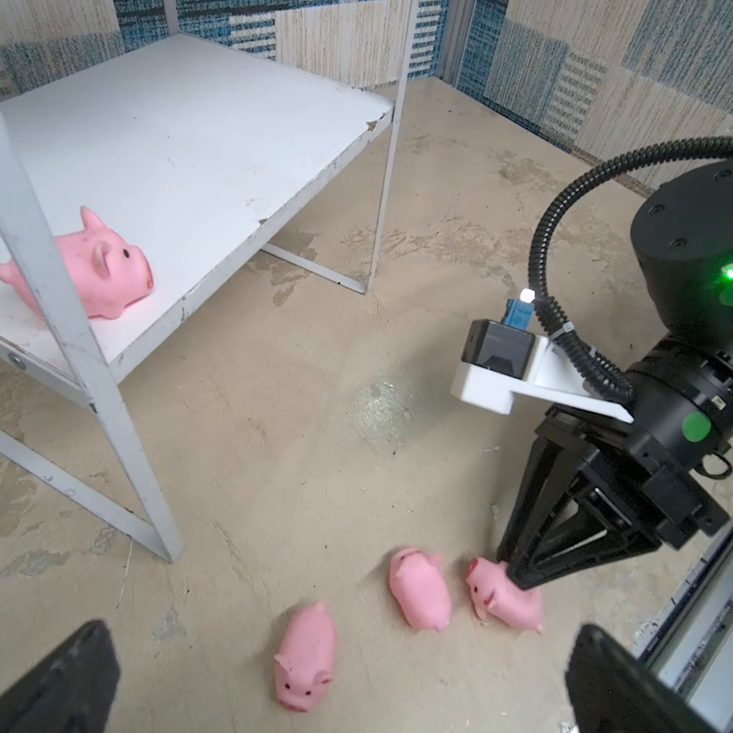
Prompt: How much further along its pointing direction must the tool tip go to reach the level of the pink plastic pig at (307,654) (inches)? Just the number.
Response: 3.8

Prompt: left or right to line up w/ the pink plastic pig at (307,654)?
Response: left

